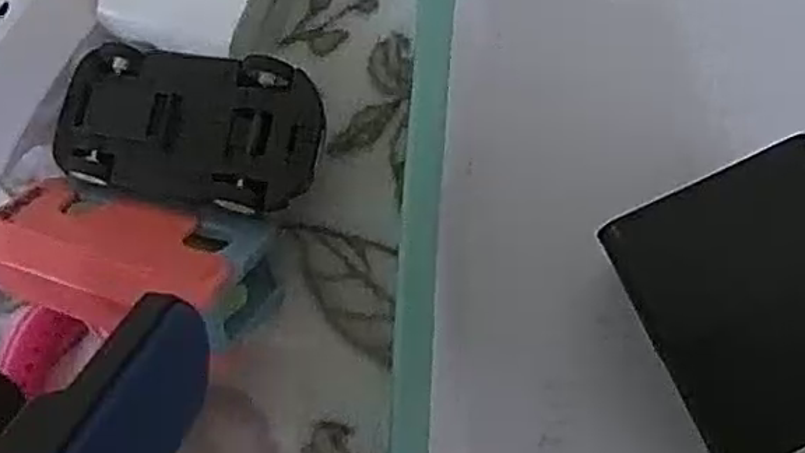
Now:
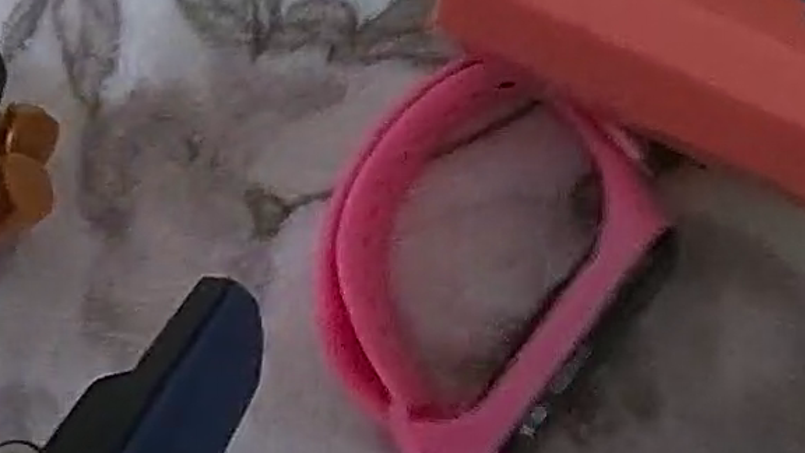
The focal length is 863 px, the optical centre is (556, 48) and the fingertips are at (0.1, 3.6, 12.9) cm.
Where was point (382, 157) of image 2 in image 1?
[12, 373]
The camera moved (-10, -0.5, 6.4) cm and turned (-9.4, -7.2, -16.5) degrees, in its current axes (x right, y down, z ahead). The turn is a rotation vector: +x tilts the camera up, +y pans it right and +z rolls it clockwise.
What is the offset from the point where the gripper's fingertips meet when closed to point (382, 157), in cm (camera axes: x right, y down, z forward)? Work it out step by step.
Same point in image 1: (12, 373)
Lens distortion: too large to triangulate
Estimated depth ≈ 13.4 cm
Right of the camera = (x - centre x) × depth / focal length = (382 - 556) × 13.4 / 863 = -2.7 cm
Down from the camera = (y - centre y) × depth / focal length = (157 - 48) × 13.4 / 863 = 1.7 cm
Offset = (right, down, depth) - fingertips = (-2.7, 1.7, 13.4) - (0.1, 3.6, 12.9) = (-2.8, -1.9, 0.5) cm
Between the fingers? maybe
